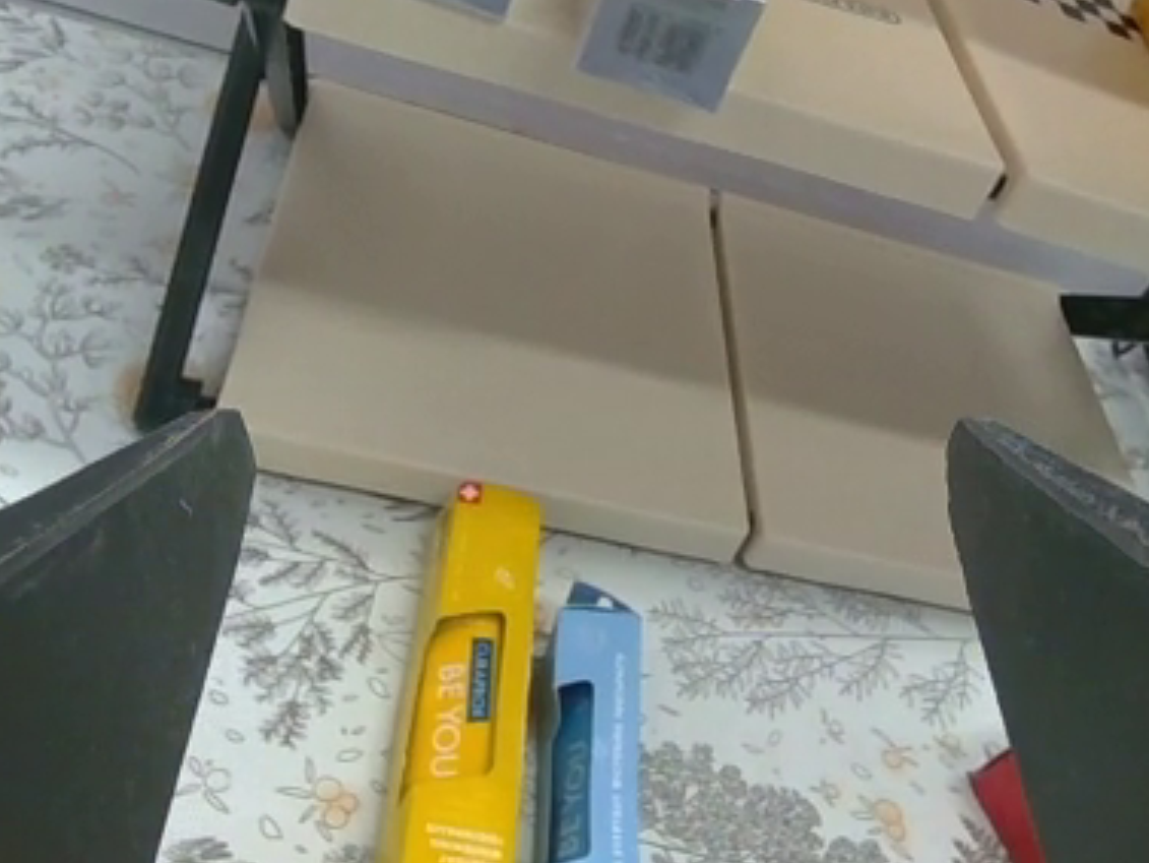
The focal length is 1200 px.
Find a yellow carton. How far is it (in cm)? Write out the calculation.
Position in the image: (458, 748)
Edge pixels: (405, 700), (528, 722)
Size in pixels = √((528 − 405)² + (722 − 700)²) = 125 px
Physical size ≈ 4.5 cm
Distance = focal length × physical size ÷ size in pixels = 1200 × 4.5 ÷ 125 = 43.2 cm
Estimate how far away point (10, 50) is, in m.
0.611
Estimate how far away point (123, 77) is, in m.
0.628
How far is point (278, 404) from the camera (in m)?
0.479
